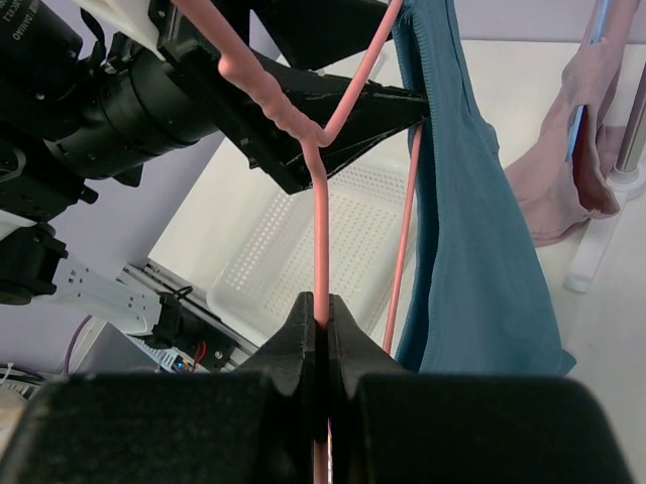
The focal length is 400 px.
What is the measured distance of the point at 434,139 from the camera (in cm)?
19.1

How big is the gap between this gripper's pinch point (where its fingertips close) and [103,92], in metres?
0.161

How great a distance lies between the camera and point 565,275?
53.5 centimetres

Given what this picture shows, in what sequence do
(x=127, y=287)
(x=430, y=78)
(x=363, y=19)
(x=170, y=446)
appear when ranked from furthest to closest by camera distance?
(x=127, y=287) → (x=363, y=19) → (x=430, y=78) → (x=170, y=446)

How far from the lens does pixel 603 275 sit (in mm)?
531

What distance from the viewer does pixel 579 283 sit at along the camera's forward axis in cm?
52.1

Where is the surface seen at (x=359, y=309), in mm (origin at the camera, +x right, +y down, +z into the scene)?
(54, 102, 646)

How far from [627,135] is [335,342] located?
560 mm

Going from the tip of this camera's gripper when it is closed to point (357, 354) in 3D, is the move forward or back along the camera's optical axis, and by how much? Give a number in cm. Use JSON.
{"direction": "back", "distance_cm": 6.3}

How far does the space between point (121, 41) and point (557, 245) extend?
586mm

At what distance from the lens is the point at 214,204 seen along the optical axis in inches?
35.68

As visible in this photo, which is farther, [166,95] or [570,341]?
[570,341]

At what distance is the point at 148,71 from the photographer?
193 mm

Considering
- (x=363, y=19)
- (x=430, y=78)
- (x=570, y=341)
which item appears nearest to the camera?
(x=430, y=78)

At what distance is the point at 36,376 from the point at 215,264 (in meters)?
0.461

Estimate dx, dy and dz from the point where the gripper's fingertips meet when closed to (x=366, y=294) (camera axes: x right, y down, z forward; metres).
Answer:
(0.068, 0.061, 0.505)

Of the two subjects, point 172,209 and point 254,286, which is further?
point 172,209

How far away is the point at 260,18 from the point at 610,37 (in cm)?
25.7

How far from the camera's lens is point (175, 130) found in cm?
20.9

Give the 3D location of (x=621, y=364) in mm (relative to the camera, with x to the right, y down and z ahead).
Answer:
(364, 146, 483)

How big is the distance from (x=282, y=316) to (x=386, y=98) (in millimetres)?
566

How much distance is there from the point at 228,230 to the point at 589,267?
0.657 meters

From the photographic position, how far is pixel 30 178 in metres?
0.227

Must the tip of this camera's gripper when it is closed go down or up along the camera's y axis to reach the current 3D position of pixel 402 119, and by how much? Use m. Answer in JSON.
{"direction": "up", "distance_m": 0.083}

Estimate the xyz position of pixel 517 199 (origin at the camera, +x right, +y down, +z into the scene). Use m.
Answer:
(0.296, -0.073, 0.611)

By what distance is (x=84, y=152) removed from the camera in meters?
0.221
